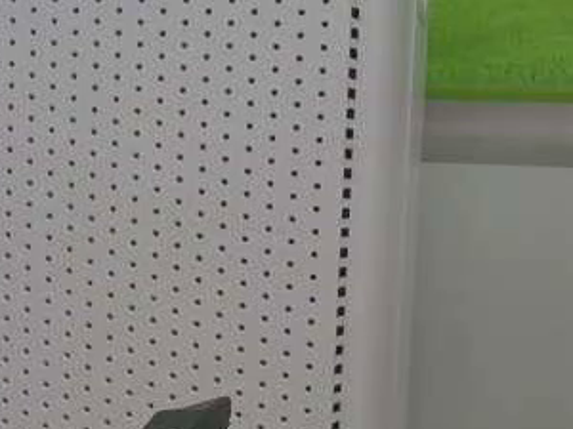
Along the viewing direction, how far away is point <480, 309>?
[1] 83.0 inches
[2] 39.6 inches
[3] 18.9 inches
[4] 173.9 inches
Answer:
[2] 39.6 inches
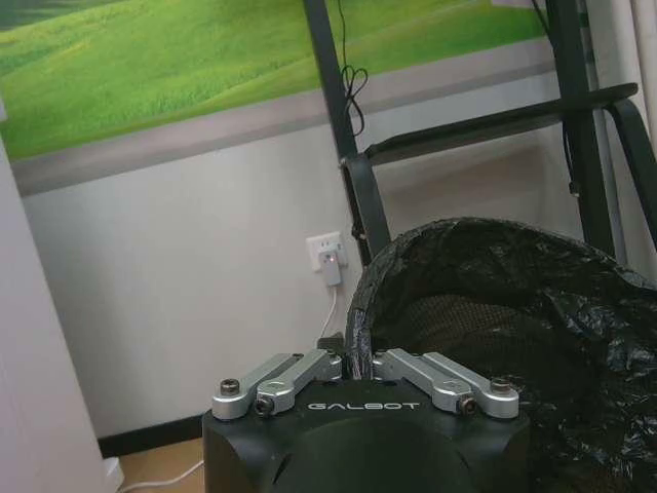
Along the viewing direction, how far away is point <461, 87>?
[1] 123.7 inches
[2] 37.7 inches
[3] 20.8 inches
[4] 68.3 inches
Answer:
[2] 37.7 inches
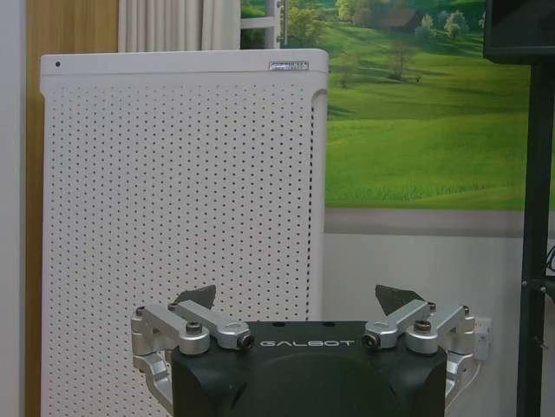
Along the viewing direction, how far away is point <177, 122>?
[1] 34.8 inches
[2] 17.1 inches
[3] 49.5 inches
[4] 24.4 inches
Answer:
[4] 24.4 inches
